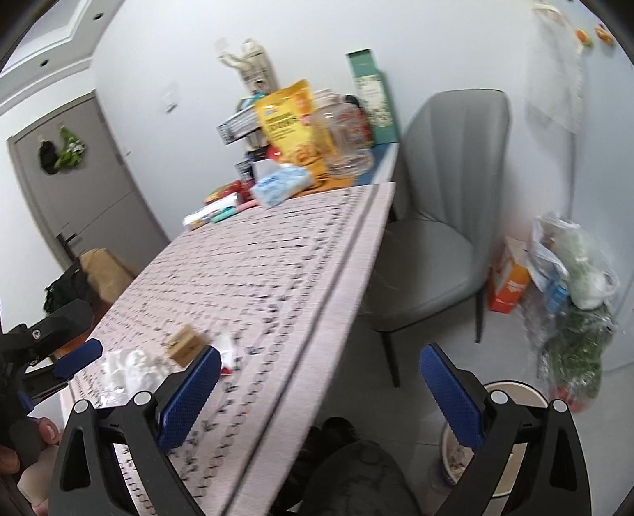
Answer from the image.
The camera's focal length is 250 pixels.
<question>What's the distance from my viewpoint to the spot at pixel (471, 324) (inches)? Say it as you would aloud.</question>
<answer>Thirty-six inches.</answer>
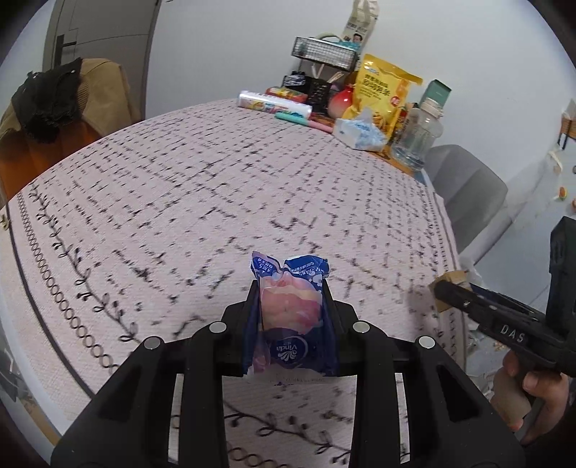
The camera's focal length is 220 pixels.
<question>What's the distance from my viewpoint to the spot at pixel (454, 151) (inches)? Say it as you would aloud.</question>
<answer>Twenty-nine inches.</answer>
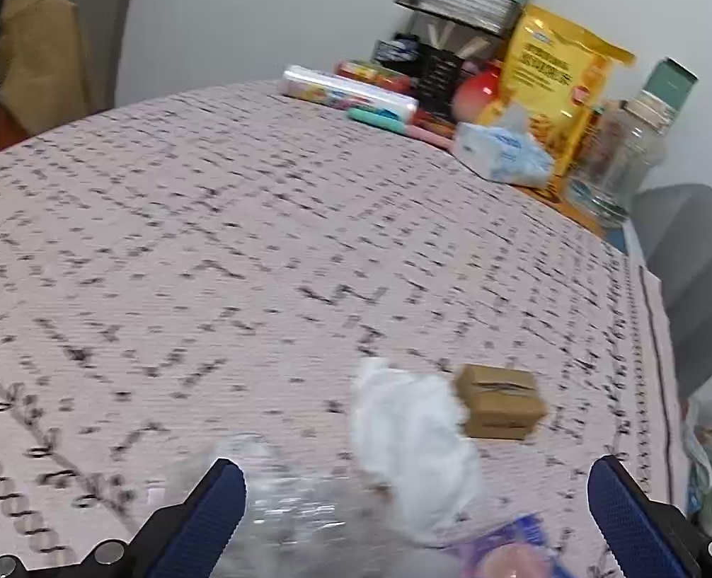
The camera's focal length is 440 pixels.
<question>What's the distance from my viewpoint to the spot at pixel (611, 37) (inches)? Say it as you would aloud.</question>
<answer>Thirty inches.</answer>
